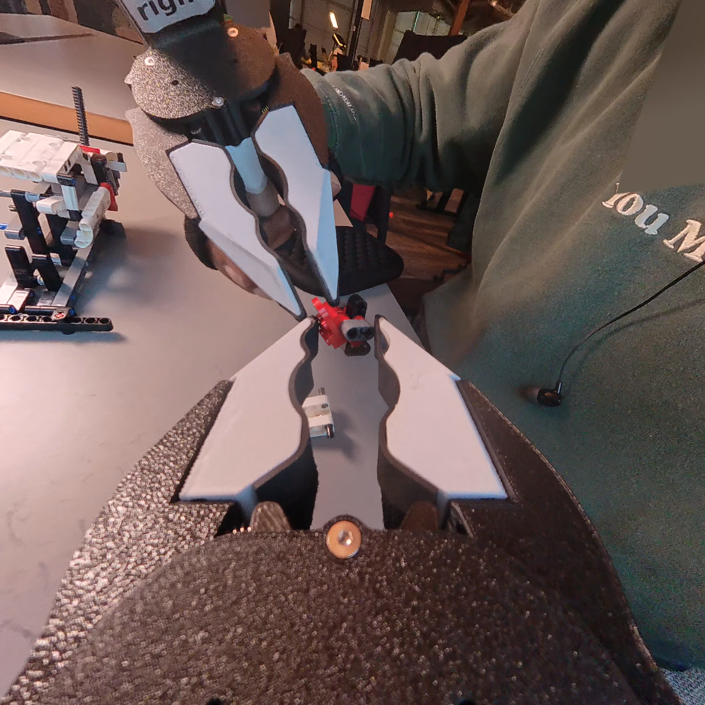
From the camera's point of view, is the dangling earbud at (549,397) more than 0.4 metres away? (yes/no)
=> no
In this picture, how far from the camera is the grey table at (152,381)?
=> approx. 0.206 metres
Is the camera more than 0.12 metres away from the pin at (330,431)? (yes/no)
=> yes
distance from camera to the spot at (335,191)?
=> approx. 0.211 metres
